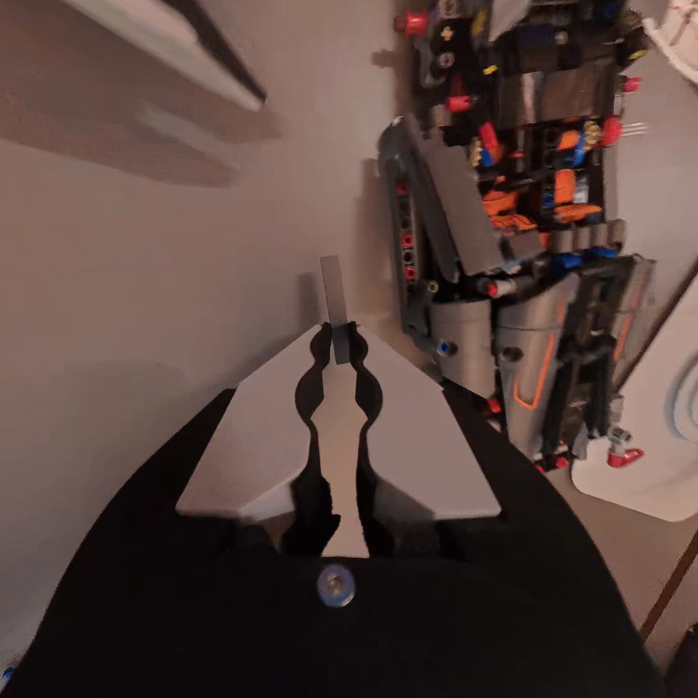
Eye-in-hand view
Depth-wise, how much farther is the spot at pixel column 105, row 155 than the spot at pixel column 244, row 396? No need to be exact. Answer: Approximately 2 inches.
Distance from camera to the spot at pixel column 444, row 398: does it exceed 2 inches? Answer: yes
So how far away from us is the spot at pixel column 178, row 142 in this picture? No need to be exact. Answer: It's 6 inches away.
